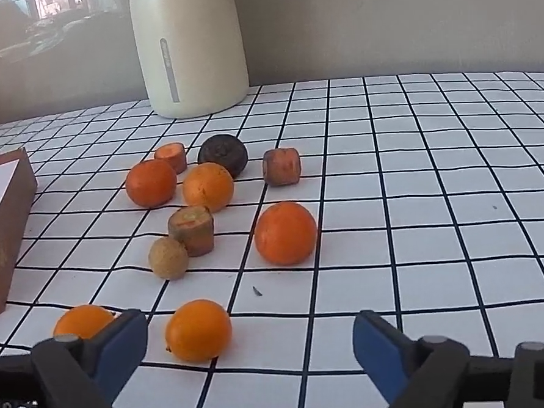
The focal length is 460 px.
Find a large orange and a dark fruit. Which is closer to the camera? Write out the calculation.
Large orange: at (284, 237), depth ≈ 26.6 cm
Dark fruit: at (223, 149), depth ≈ 38.4 cm
Compare the depths: 26.6 < 38.4
Closer: large orange
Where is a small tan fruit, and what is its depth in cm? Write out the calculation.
Location: (169, 257)
Edge pixels: (168, 236), (168, 280)
Apparent size = 280 - 236 = 44 px
Physical size ≈ 2.7 cm
Distance = focal length * physical size / apparent size = 460 * 2.7 / 44 = 28.2 cm
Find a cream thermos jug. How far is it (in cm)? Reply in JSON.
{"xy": [182, 6], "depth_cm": 47.7}
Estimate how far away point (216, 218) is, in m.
0.34
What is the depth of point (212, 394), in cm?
20.3
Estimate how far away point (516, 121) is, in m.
0.41
